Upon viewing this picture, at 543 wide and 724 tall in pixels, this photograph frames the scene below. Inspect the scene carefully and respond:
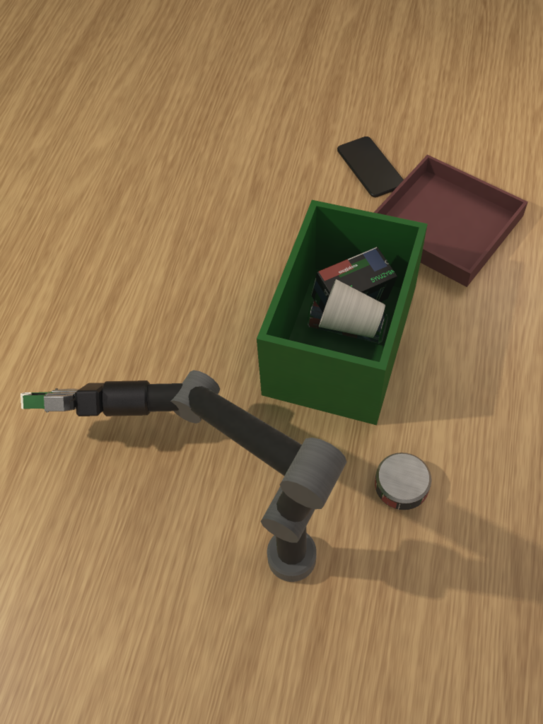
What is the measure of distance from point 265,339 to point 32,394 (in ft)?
1.214

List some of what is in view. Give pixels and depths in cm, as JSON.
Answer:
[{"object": "box", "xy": [357, 276], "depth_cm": 133.2}, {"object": "cup", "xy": [351, 311], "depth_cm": 123.6}]

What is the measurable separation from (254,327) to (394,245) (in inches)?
11.19

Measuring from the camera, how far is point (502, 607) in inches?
45.33

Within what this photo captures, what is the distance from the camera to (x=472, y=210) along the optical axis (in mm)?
1564

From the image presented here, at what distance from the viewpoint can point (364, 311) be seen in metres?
1.238

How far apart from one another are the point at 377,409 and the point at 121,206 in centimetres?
69.4

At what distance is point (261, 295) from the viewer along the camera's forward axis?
57.98 inches

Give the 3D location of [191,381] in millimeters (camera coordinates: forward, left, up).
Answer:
(1212, 120, -29)

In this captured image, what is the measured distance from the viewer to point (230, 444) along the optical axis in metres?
1.309

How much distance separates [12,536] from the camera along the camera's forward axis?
1236mm

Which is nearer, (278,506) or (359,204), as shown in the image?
(278,506)

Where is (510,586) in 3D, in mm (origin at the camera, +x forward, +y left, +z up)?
(1167, -348, -328)

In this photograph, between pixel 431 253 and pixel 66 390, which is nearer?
pixel 66 390

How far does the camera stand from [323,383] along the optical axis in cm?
126.1

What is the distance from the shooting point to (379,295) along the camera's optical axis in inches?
54.02

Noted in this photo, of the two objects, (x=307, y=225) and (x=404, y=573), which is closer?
(x=404, y=573)

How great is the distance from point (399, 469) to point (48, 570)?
555 millimetres
